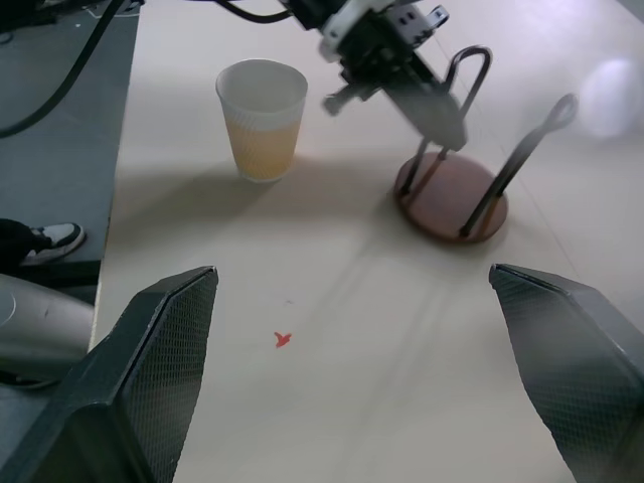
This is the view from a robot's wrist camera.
[request] how wide the paper cup is?
[reply] about 2.4 in
[request] Which of these is closer to the viewer: the sneaker or the paper cup?
[reply] the paper cup
[request] In the actual world, the sneaker at (61, 238) is how far from the paper cup at (263, 93)?
[reply] about 43.2 in
